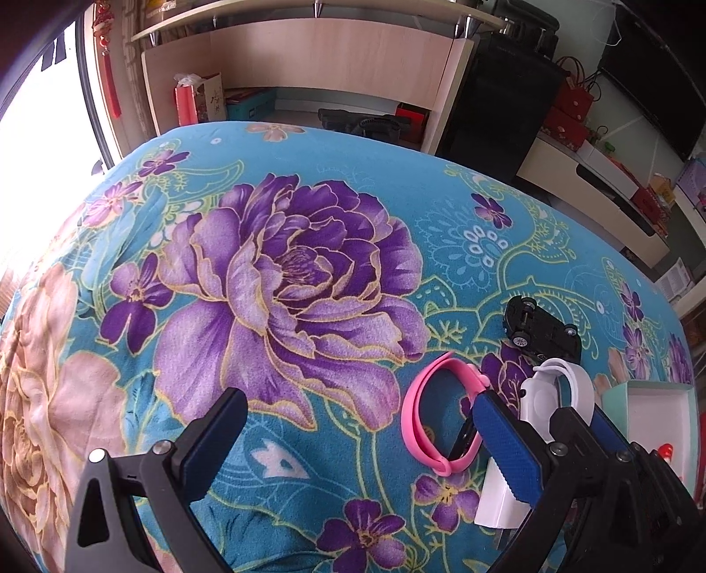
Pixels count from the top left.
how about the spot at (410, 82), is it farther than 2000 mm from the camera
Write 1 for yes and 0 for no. 0
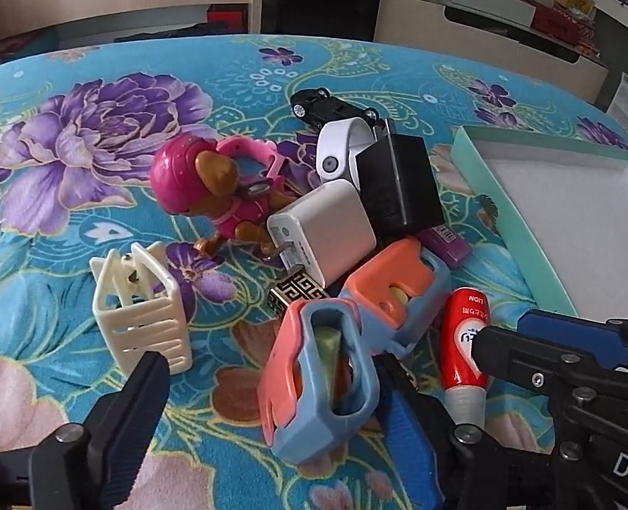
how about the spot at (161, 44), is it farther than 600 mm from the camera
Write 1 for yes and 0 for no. 0
